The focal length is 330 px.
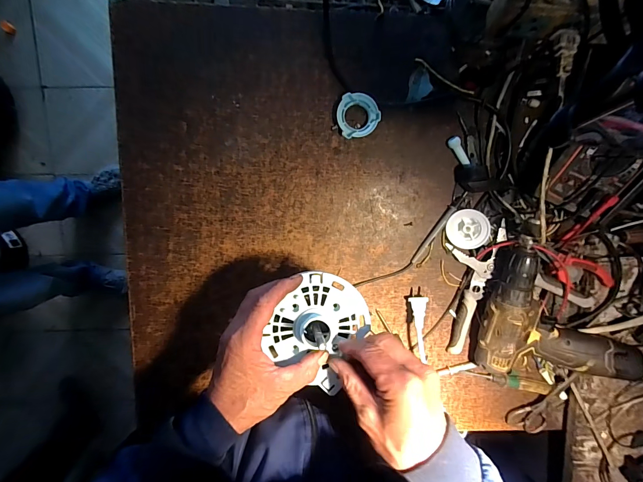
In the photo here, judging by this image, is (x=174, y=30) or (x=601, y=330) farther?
(x=601, y=330)

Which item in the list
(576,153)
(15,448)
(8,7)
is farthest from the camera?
(15,448)

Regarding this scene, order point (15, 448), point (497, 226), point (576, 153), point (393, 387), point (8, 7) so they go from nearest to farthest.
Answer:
point (393, 387) → point (576, 153) → point (497, 226) → point (8, 7) → point (15, 448)

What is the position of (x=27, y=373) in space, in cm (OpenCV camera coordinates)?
(-118.0, 53.0, 132.1)

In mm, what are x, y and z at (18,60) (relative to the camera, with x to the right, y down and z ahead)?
(-1063, -635, 1157)

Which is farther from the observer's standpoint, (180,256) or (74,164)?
(74,164)

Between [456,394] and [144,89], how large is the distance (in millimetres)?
614

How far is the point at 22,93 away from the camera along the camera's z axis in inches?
45.49

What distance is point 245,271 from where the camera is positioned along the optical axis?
46.0cm

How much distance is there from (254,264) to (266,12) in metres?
0.32

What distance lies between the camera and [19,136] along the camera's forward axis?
3.829 feet

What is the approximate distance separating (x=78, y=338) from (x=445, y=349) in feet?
4.93

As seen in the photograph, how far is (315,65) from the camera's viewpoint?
42.1 cm

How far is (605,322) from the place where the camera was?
1.543 ft

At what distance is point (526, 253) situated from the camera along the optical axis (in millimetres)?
411

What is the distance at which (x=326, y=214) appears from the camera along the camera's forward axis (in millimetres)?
453

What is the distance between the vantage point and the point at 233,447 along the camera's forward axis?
333mm

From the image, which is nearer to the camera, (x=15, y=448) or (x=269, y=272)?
(x=269, y=272)

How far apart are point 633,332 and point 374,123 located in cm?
47.5

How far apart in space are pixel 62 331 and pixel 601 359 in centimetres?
168.2

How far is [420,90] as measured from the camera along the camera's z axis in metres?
0.43

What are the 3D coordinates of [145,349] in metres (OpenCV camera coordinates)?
(-0.248, 0.152, 0.465)

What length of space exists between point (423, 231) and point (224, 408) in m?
0.33
